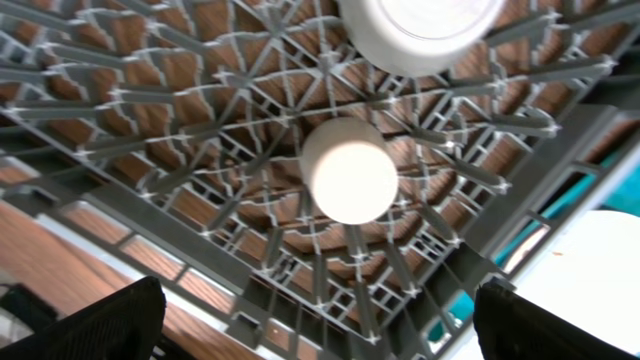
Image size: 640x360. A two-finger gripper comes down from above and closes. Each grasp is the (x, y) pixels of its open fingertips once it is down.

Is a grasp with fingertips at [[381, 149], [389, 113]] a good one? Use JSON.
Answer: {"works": false, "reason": "misses"}

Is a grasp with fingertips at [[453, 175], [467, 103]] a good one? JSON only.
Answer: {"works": false, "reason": "slips"}

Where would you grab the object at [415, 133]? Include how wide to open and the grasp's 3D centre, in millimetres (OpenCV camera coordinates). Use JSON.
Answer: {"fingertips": [[426, 117], [427, 159]], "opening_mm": 34, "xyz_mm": [85, -34, 260]}

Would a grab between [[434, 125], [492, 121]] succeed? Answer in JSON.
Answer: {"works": false, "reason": "misses"}

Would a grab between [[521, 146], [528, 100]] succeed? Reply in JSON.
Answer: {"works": true}

